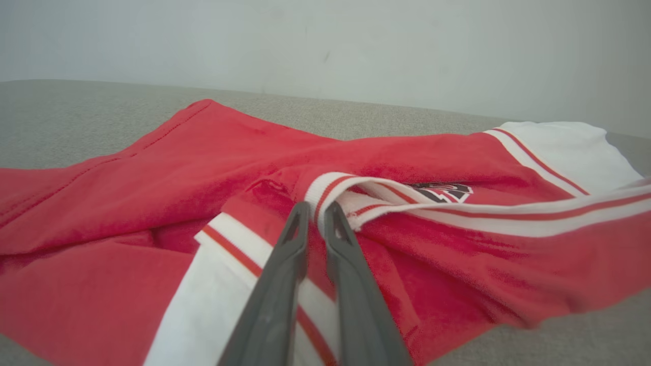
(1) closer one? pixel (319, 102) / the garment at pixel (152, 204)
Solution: The garment at pixel (152, 204).
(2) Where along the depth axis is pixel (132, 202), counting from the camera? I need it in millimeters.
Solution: It's 142 millimeters away.
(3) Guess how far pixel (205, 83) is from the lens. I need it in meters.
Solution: Depth: 0.478 meters.
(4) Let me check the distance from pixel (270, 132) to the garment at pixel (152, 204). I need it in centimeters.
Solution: Roughly 10.6 centimeters in a straight line.
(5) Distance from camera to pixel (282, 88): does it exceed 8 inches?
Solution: Yes
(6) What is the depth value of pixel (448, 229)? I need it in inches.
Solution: The depth is 5.0 inches.
